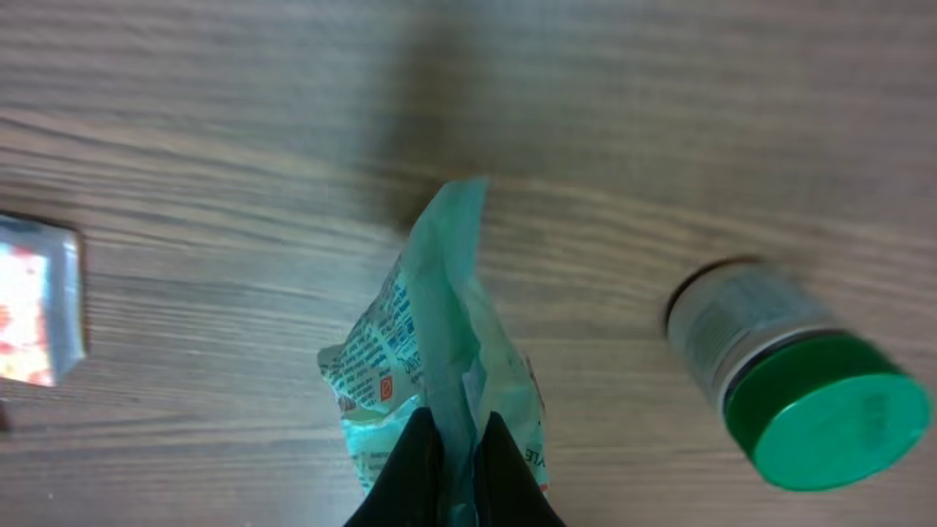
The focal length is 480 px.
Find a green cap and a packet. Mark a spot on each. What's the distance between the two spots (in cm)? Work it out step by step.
Green cap: at (827, 410), depth ≈ 17.6 cm
Packet: at (40, 262), depth ≈ 19.2 cm
Gap in the image plane ≈ 31.5 cm
Depth gap = 19.2 − 17.6 = 1.6 cm
Total distance = √(gap in the image plane² + depth gap²) = √(31.5² + 1.6²) = 31.5 cm
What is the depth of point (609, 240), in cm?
23.0
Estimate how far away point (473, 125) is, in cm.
19.8
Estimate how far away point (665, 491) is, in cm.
32.9
